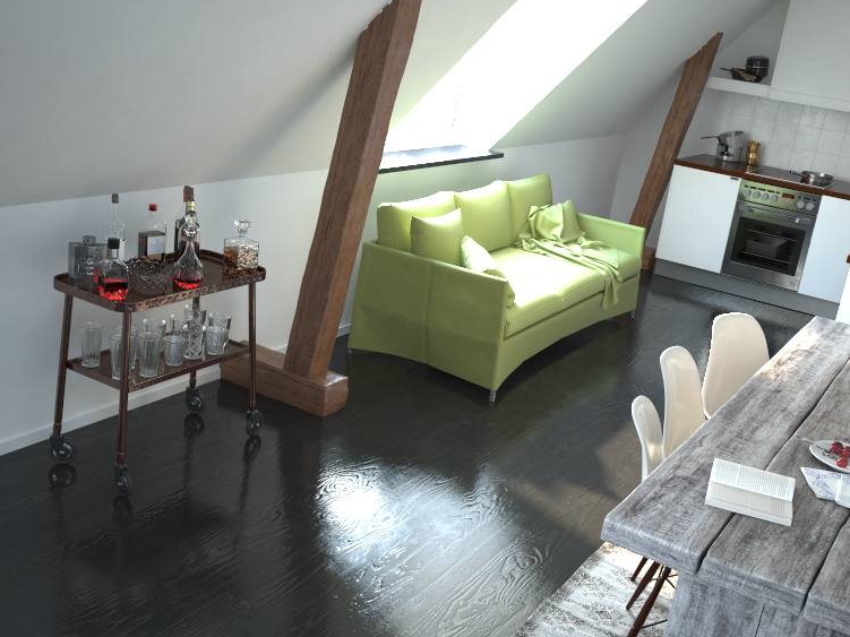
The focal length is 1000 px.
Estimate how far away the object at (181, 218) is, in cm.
397.0
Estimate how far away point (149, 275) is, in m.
3.567
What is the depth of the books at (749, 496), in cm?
249.4
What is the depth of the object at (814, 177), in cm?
754.1
